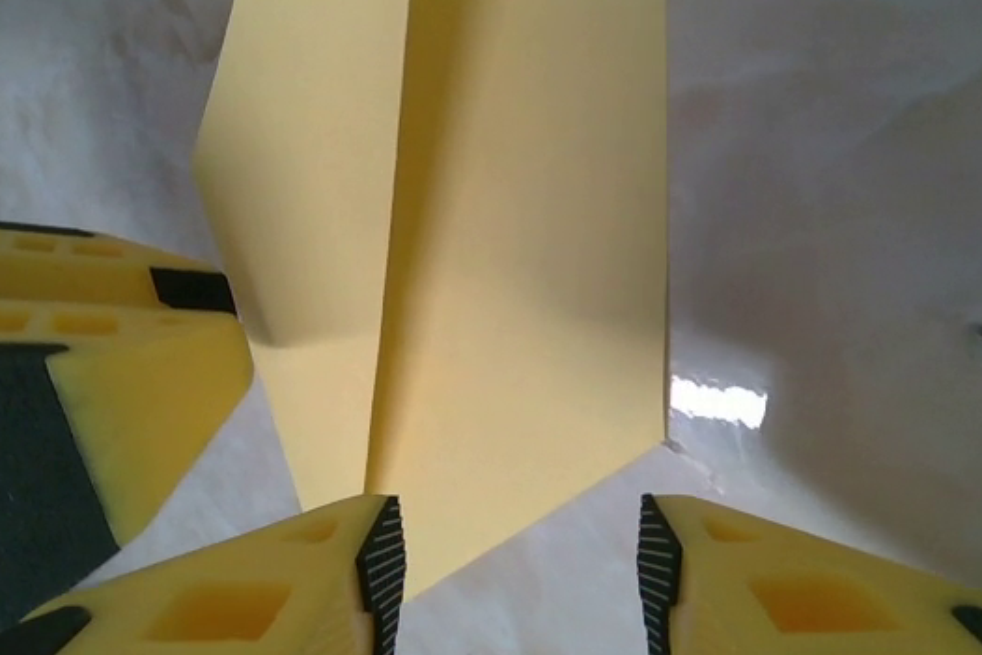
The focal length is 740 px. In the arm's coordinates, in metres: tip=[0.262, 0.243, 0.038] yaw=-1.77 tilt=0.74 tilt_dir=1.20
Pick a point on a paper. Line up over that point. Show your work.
Paper: pixel (514, 385)
Going straight down, the gripper lands at: (646, 434)
Offset right in the picture ≈ -0.027 m
Offset up in the picture ≈ -0.001 m
Picture right, in the arm's axes = (cos(yaw), sin(yaw)) = (cos(-1.77), sin(-1.77)) = (-0.198, -0.980)
Picture up, in the arm's axes = (-sin(yaw), cos(yaw)) = (0.980, -0.198)
Move = offset right × picture right + offset up × picture up = -0.027 × (-0.198, -0.980) + (-0.001) × (0.980, -0.198) = (0.004, 0.027) m
Target = tip + move = (0.262, 0.243) + (0.004, 0.027) = (0.266, 0.270) m
Distance to move = √(0.004² + 0.027²) = 0.027 m
Lined up to begin with (within 0.02 m)? 0.027 ≥ 0.02, so no
